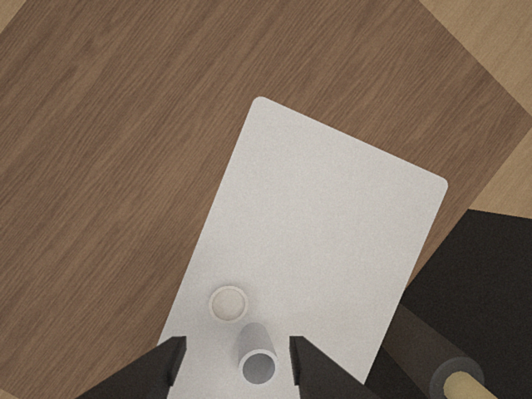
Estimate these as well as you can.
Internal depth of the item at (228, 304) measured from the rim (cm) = 0.7
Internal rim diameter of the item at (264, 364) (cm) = 3.8
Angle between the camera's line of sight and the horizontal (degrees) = 81
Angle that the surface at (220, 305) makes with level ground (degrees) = 1
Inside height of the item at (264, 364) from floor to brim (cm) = 6.7
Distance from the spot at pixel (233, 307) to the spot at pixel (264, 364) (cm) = 8.0
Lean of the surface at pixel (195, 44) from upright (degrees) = 90
